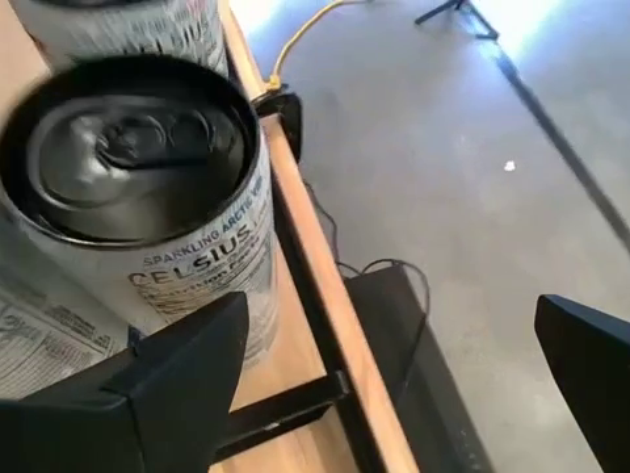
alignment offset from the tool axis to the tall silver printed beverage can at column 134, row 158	Left 6 centimeters / up 4 centimeters
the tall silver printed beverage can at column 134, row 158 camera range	9 centimeters
